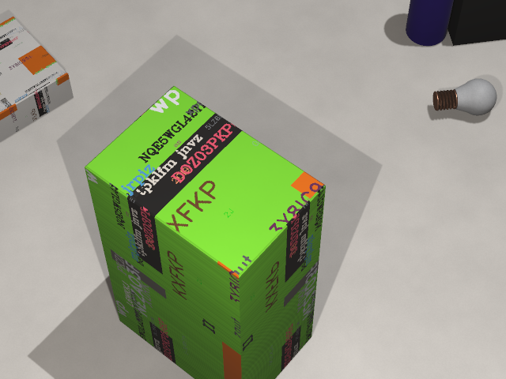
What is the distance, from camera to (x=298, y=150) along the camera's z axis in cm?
74.3

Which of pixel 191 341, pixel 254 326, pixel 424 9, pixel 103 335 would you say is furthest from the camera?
pixel 424 9

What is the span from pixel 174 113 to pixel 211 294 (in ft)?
0.304

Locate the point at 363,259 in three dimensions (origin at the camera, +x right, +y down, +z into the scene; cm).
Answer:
(7.0, 4.4, 69.6)

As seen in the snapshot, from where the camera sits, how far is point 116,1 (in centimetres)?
81.9

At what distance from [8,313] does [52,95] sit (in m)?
0.160

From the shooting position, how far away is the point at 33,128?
0.754 meters

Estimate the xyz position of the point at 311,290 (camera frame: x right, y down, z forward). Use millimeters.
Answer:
(32, 56, 607)

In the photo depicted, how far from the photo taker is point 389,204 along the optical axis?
0.719m

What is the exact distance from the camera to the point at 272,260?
0.525 metres

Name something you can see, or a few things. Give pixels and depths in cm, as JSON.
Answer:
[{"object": "box", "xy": [208, 241], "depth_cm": 50.9}]

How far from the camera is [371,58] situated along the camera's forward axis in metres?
0.787

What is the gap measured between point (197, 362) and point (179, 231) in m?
0.137

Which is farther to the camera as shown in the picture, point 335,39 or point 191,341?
point 335,39

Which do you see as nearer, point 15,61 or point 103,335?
point 103,335

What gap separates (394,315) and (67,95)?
273 millimetres

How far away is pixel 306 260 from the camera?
57.0 cm

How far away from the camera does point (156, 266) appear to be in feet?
1.844
